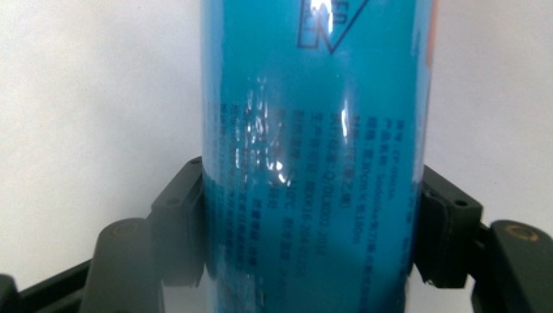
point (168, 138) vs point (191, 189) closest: Point (191, 189)
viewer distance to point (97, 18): 10.3 centimetres
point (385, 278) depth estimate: 6.7 centimetres
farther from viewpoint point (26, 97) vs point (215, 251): Point (26, 97)
